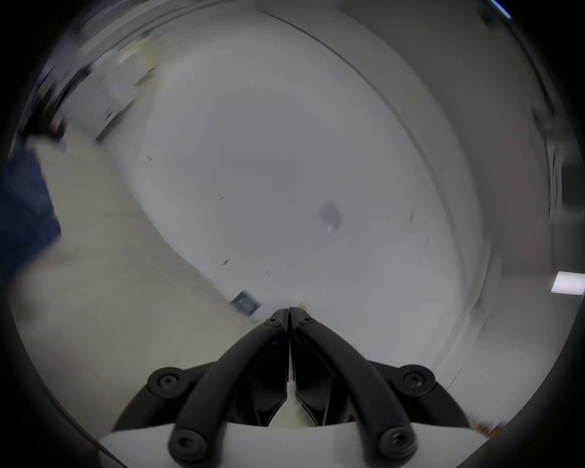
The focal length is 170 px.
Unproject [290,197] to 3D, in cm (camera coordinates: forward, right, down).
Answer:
(123.4, -1.8, -26.5)

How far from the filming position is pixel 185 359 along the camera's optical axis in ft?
1.146

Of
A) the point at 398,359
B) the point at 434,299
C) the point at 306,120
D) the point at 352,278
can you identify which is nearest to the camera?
the point at 306,120

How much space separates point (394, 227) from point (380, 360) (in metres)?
1.754

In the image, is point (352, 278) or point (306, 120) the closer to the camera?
point (306, 120)

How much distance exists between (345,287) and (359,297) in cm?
22.3

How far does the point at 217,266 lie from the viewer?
1.093m

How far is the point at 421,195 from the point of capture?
1783mm

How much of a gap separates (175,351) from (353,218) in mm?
1452

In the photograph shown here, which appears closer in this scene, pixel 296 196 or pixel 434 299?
pixel 296 196

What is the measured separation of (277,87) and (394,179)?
1455mm

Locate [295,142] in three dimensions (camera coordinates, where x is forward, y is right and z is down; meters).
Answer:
(1.215, 0.016, -0.712)

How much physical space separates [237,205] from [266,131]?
0.602 m

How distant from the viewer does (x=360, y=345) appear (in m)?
1.553

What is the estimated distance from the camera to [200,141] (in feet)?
3.268

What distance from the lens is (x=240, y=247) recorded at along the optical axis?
3.743 feet

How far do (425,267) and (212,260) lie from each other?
8.121 ft

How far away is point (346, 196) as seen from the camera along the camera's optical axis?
1387mm

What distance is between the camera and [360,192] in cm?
143.1

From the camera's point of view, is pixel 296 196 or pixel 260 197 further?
pixel 296 196

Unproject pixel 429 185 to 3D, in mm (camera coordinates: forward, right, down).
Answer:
(1863, 1902, -680)

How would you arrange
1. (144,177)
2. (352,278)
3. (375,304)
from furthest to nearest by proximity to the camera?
(375,304), (352,278), (144,177)

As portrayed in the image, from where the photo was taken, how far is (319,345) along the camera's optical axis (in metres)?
0.065
